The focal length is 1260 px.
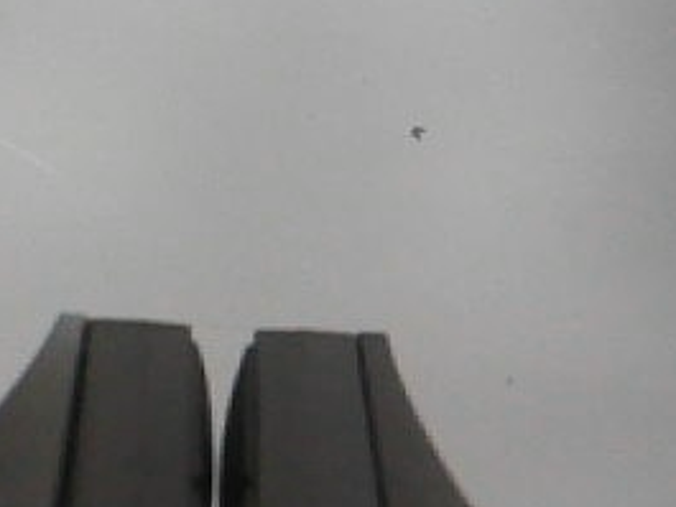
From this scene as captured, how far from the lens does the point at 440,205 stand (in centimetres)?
149.8

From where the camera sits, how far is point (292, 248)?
1.411m

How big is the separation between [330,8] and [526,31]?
0.892 ft

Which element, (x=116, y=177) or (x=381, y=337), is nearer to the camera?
(x=381, y=337)

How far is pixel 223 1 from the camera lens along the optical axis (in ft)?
5.539

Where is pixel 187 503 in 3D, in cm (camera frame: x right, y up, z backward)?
(-1.2, -2.0, -10.0)

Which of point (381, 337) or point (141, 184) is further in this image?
point (141, 184)

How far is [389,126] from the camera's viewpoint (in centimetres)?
157.6

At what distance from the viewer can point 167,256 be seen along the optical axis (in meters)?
1.368

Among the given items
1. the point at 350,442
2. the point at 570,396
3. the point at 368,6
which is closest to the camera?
the point at 350,442

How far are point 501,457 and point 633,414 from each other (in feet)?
0.529

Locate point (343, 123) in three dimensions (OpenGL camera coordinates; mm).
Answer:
(7, 161, -1564)

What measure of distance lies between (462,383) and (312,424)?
124.1 centimetres

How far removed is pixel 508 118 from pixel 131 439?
154.8 cm

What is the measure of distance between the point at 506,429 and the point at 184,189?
43.8 centimetres

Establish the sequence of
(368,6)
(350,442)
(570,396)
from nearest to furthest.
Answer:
(350,442) → (570,396) → (368,6)

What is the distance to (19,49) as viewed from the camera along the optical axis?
1.546 m

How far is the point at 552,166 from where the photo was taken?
1.579 metres

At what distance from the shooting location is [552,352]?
54.63 inches

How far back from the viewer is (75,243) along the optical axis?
1355mm

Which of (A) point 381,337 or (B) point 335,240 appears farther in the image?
(B) point 335,240

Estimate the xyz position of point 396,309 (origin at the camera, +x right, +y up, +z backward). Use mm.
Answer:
(62, -59, -1382)

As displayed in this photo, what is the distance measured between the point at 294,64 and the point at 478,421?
550mm
